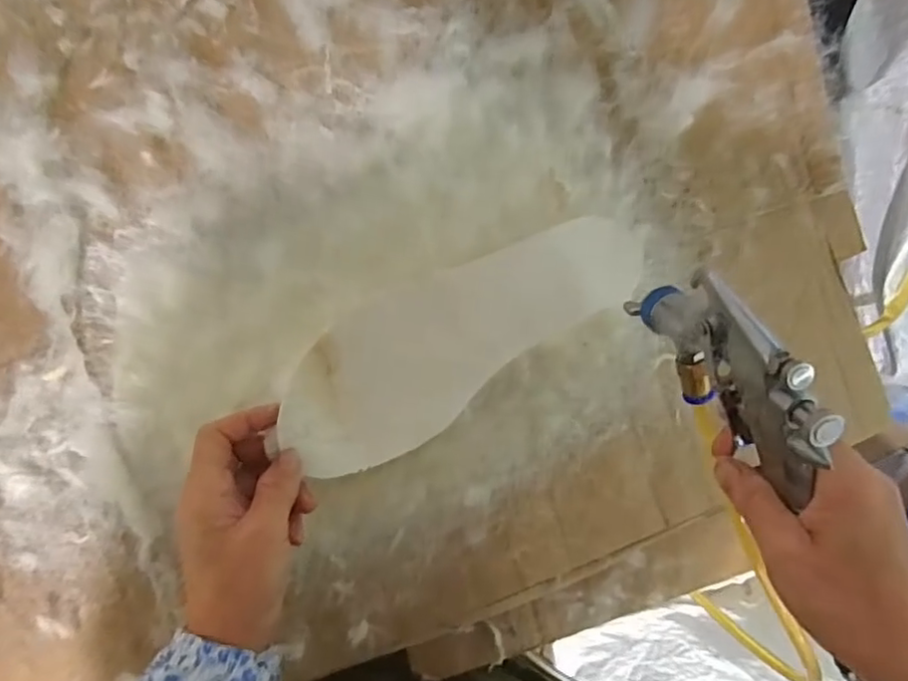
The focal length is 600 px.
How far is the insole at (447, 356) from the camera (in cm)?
40.0
